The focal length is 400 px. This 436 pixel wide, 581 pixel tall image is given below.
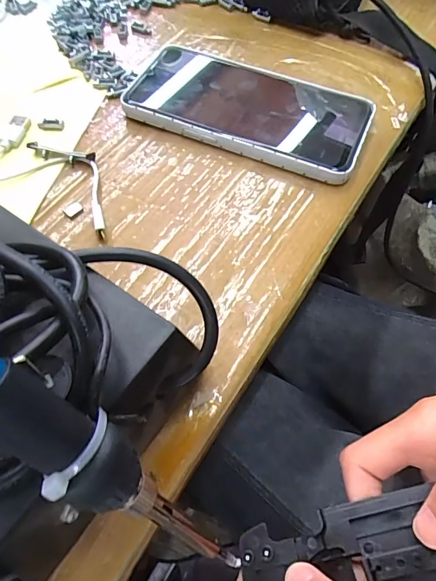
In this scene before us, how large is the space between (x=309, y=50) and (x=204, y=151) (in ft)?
0.48

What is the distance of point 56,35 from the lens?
1.098 ft

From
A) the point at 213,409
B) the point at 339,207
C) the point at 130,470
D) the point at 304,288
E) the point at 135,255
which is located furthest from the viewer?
the point at 339,207

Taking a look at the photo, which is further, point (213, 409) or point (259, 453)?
point (259, 453)

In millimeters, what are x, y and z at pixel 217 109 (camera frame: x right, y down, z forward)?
(0, -126, 279)

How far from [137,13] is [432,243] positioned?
46.1cm

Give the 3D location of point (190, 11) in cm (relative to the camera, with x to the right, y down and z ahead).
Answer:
(-2.5, -25.1, 36.2)

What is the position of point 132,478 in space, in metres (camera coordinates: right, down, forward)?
(-0.025, 0.056, 0.119)

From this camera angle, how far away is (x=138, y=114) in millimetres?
279

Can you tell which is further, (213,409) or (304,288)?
(304,288)

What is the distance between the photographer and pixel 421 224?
0.56 m

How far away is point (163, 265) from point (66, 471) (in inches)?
3.40

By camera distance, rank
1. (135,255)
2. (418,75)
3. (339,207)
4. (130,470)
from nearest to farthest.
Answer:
(130,470) → (135,255) → (339,207) → (418,75)

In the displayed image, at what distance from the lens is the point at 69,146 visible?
0.28m

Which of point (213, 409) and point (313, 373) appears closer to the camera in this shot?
point (213, 409)

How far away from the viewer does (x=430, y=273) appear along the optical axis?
22.31 inches

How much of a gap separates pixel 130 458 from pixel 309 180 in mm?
204

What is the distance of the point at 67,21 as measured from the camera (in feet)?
1.10

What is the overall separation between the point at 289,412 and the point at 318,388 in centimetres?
5.1

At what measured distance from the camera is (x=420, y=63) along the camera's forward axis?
0.32 m

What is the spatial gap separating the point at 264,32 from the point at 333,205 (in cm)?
19.6

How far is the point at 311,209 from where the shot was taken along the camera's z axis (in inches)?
9.79

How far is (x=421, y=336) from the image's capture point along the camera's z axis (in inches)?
15.16
